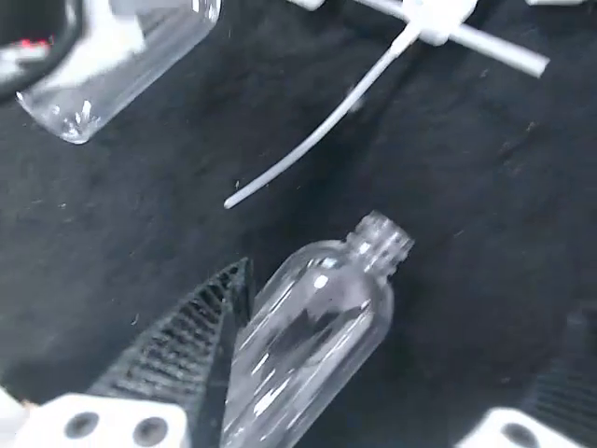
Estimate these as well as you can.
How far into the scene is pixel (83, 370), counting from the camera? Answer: about 19 cm
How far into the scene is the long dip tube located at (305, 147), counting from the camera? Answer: about 18 cm
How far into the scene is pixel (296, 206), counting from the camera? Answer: about 17 cm
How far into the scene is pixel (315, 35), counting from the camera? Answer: about 18 cm
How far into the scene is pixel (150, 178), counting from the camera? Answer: about 20 cm
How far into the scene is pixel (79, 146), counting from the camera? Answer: about 21 cm
